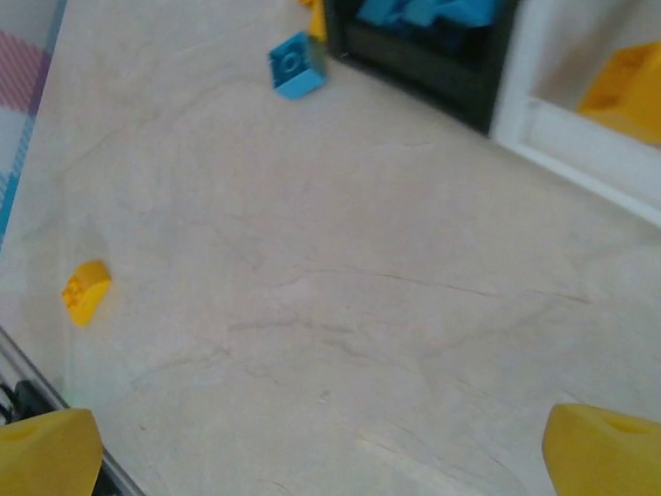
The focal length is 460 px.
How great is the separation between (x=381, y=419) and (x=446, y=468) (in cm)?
4.4

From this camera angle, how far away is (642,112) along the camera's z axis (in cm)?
19.6

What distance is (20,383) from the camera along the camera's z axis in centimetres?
49.3

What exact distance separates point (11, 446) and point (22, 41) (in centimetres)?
68.1

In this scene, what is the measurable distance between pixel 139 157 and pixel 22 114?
306mm

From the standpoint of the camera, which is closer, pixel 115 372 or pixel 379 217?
pixel 379 217

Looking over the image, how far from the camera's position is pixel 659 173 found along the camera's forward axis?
176 millimetres

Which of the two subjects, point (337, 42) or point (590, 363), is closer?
point (590, 363)

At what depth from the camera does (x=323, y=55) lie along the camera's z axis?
1.048 ft

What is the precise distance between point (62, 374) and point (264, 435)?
0.280 meters

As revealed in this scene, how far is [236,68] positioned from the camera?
0.372 meters

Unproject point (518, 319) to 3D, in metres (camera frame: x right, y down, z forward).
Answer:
(0.096, 0.037, 0.237)

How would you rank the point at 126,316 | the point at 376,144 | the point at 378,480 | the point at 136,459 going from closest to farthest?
the point at 378,480 → the point at 376,144 → the point at 136,459 → the point at 126,316

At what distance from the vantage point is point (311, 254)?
311mm

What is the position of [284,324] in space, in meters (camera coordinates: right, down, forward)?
(-0.032, 0.053, 0.317)

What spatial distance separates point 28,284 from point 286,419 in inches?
15.81

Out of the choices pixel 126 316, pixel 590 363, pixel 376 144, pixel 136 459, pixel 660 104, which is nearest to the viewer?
pixel 660 104

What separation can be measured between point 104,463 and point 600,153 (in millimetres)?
455

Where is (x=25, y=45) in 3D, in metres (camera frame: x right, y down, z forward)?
(-0.395, -0.263, 0.580)

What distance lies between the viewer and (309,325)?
12.04 inches

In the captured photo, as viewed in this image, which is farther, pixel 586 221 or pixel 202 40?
pixel 202 40

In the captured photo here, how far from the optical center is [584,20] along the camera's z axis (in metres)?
0.196

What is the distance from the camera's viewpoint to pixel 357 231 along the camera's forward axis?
29.4cm
